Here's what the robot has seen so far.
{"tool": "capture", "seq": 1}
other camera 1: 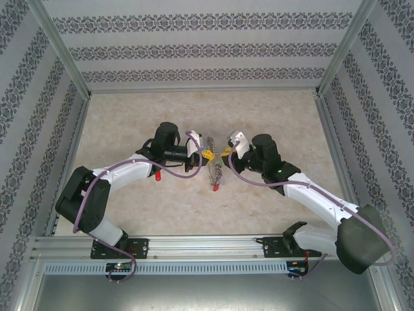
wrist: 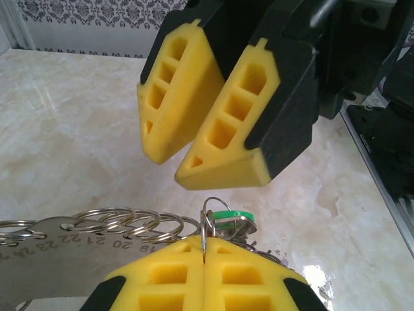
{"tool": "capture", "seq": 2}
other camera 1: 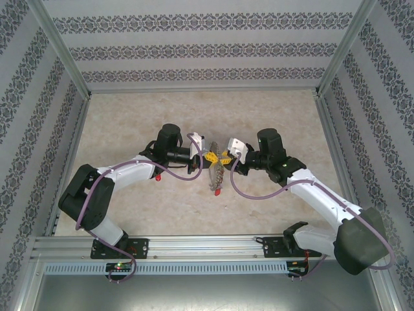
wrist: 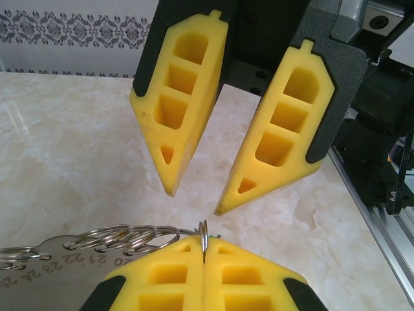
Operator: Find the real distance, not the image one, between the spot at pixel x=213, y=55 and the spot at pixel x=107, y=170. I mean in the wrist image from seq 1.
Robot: Around 26.4 cm
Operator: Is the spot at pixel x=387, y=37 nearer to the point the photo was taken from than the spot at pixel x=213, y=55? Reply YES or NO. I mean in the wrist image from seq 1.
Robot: YES
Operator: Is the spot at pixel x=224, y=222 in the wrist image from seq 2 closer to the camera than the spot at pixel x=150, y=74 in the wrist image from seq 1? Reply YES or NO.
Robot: NO
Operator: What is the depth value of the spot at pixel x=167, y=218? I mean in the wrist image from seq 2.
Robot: Around 30.4 cm
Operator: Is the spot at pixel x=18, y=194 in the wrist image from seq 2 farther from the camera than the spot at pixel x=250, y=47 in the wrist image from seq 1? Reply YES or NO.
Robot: YES
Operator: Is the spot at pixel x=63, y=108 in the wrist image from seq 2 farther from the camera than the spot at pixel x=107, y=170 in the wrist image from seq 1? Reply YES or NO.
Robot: YES
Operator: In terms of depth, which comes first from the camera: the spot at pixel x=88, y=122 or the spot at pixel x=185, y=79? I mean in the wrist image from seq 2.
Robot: The spot at pixel x=185, y=79
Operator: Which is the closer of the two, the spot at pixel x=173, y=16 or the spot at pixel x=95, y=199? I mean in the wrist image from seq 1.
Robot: The spot at pixel x=173, y=16
